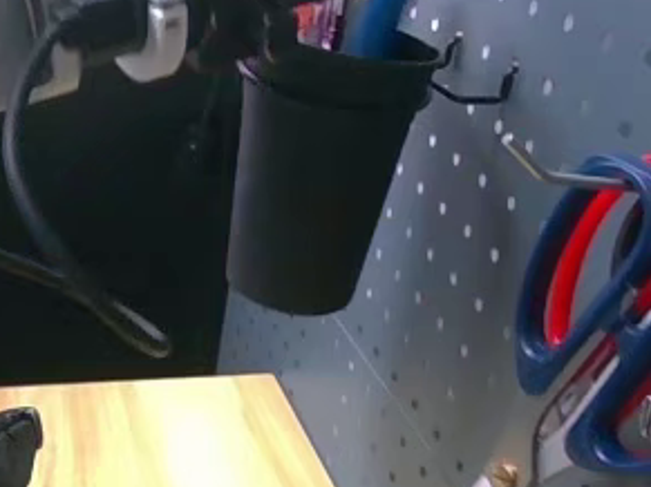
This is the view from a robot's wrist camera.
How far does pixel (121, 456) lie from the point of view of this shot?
Approx. 54.2 cm.
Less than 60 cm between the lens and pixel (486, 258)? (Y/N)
Y.
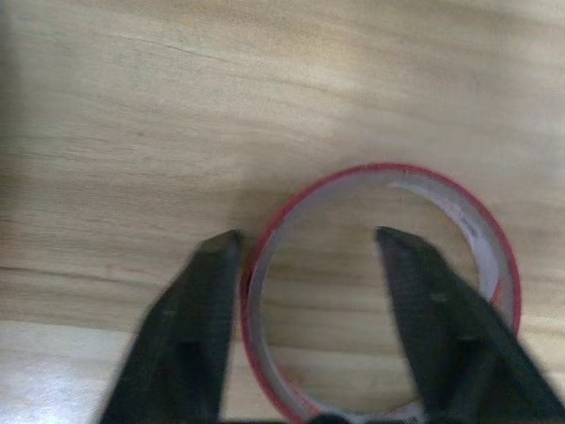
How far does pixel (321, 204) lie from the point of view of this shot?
Approx. 11.3 cm.
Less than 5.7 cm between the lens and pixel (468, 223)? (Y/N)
N.
